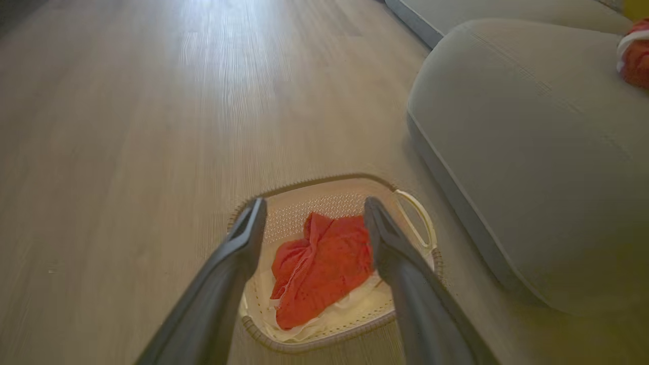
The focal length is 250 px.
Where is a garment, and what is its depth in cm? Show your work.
Pixel: (323, 261)
Opposite edges: (297, 239), (340, 298)
Size in pixels = √((340 − 297)² + (298 − 239)²) = 73 px
Real size ≈ 13.2 cm
Depth = focal length × real size ÷ size in pixels = 250 × 13.2 ÷ 73 = 45.2 cm
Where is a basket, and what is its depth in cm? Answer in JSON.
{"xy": [332, 196], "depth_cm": 47.2}
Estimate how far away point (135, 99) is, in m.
0.735
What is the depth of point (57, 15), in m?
1.015
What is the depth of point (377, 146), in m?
0.730
